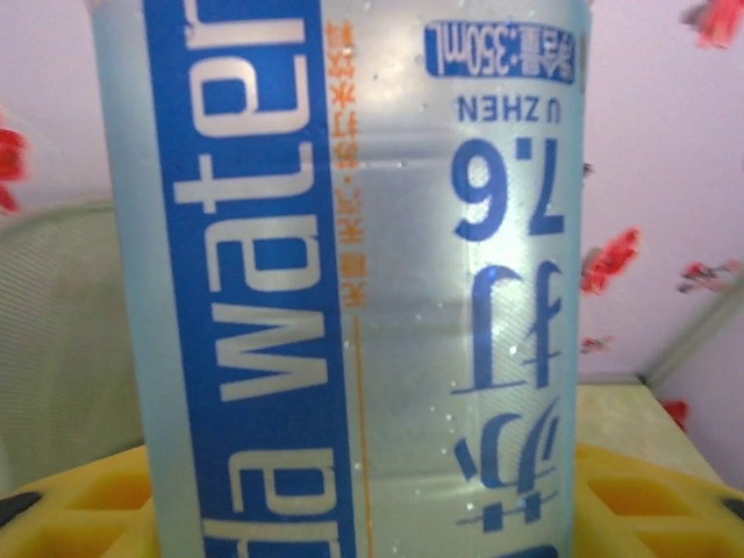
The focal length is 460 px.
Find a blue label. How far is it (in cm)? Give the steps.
Location: (236, 66)
Edges: (175, 283), (336, 272)
Apparent size = √((336 - 175)² + (283 - 272)²) = 161 px
Physical size ≈ 1.8 cm
Depth = focal length × physical size / apparent size = 460 × 1.8 / 161 = 5.1 cm
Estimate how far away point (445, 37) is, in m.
0.049
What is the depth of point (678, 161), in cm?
55.6
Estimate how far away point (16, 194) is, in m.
0.393
